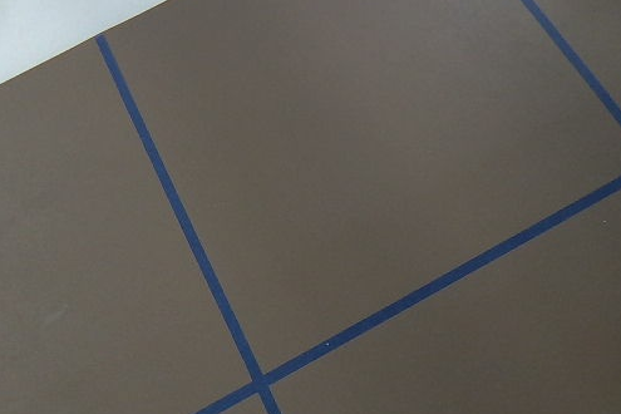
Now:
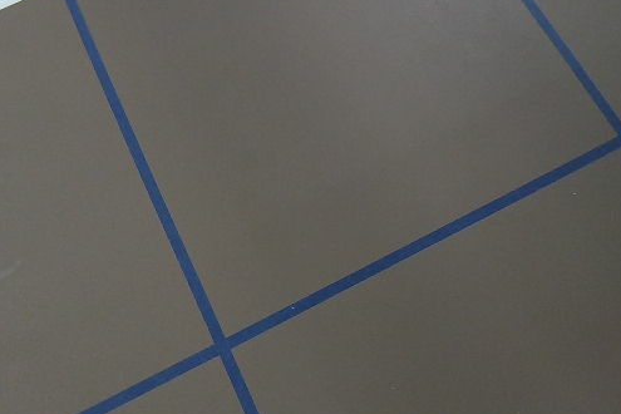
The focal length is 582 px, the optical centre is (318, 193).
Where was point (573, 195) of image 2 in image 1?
[604, 222]
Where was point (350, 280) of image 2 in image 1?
[383, 314]
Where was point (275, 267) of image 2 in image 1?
[309, 304]
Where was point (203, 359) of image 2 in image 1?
[242, 396]
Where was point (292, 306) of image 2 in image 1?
[327, 342]
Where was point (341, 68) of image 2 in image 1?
[366, 104]
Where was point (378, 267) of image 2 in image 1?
[410, 301]
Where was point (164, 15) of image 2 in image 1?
[195, 61]
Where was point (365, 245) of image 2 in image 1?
[396, 279]
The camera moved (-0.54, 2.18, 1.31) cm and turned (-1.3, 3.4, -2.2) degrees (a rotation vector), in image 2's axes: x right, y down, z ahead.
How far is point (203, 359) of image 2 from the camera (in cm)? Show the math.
In image 1: (242, 396)
Lens distortion: small
Without the rotation = (242, 396) rotated by (1.3, -3.4, 2.2) degrees = (200, 380)
Disparity in y = 380 − 359 = 21 px
Pixels from centre = 380 − 193 = 187 px
Depth = (focal length × move down − pixels from centre × move ahead) ÷ disparity = (582 × 2.18 − 187 × 1.31) ÷ 21 = (1268.76 − 244.97) ÷ 21 = 1023.79 ÷ 21 = 48.8 cm
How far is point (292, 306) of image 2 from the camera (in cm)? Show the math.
In image 1: (327, 342)
Lens distortion: small
Without the rotation = (327, 342) rotated by (1.3, -3.4, 2.2) degrees = (287, 328)
Disparity in y = 328 − 306 = 22 px
Pixels from centre = 328 − 193 = 135 px
Depth = (focal length × move down − pixels from centre × move ahead) ÷ disparity = (582 × 2.18 − 135 × 1.31) ÷ 22 = (1268.76 − 176.85) ÷ 22 = 1091.91 ÷ 22 = 49.6 cm
